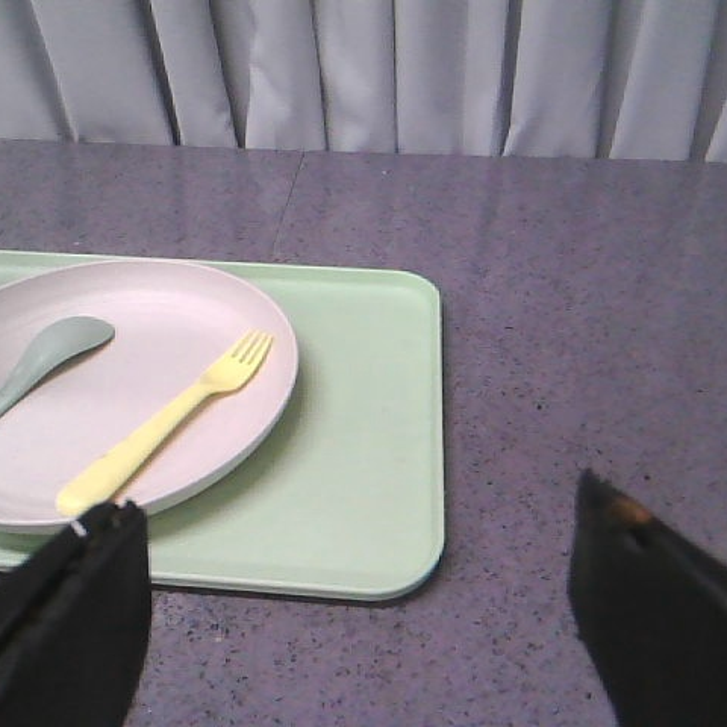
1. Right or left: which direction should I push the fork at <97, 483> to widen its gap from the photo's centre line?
left
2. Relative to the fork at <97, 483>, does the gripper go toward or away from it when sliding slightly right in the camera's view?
away from
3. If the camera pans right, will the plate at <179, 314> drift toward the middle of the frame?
no
